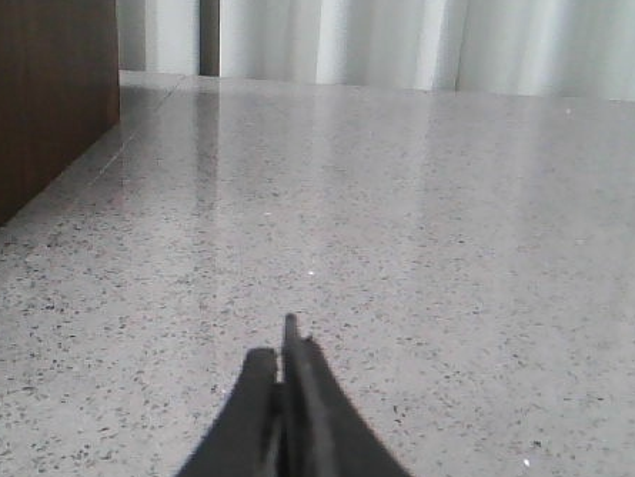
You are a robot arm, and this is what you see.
Determine the distance from the spot at (347, 2) to the spot at (287, 247). In centimetres, please. 45.0
how far away is the spot at (561, 194) from the camera in this shot
In centimetres, please. 50.6
What's the distance to the spot at (360, 419) from the camera position, in centimetres? 9.0
